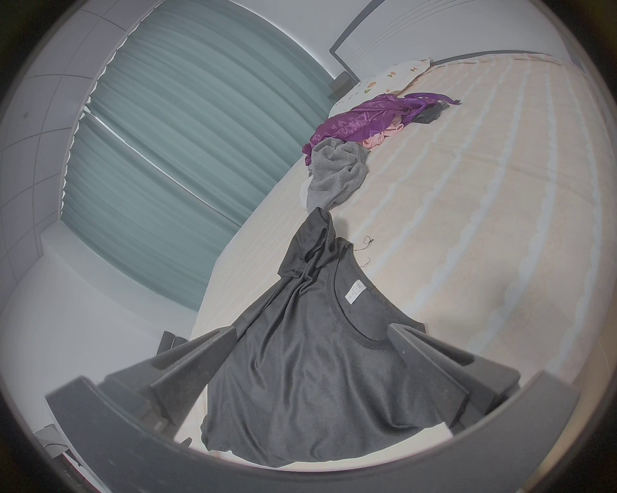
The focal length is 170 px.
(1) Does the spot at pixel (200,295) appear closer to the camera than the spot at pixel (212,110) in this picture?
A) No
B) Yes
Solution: A)
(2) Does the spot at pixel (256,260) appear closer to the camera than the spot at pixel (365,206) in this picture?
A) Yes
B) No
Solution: B)
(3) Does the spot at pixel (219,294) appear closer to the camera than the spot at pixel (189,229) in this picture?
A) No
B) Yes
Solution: B)
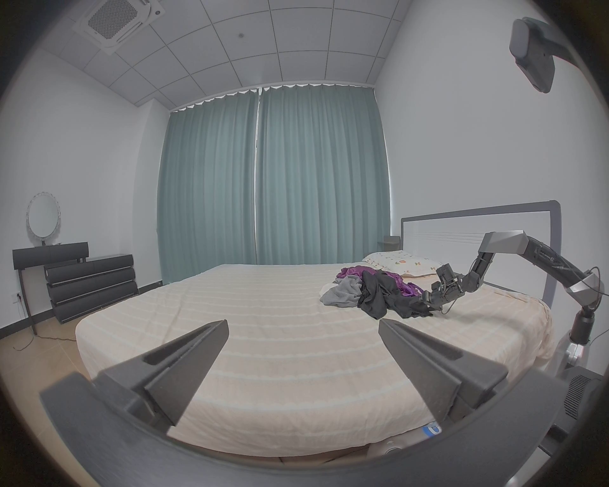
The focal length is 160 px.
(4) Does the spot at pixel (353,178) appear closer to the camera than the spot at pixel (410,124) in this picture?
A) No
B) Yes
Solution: A)
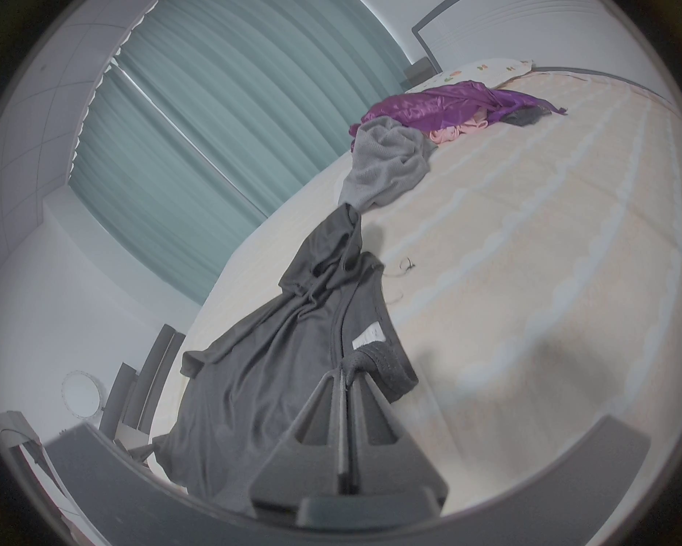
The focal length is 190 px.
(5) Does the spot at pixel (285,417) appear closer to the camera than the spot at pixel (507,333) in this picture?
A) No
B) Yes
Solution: A)
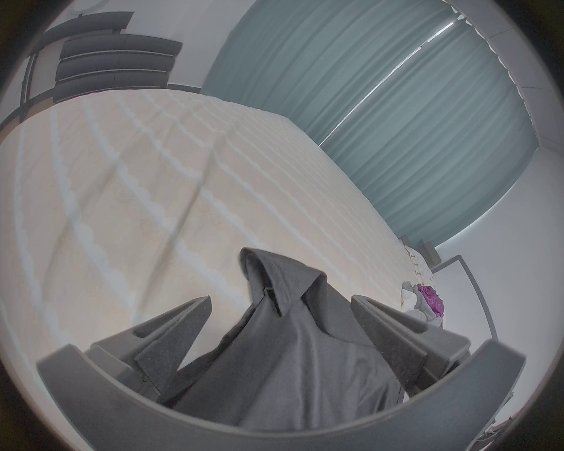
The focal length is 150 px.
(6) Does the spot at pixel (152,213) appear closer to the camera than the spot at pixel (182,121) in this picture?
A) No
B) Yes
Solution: B)
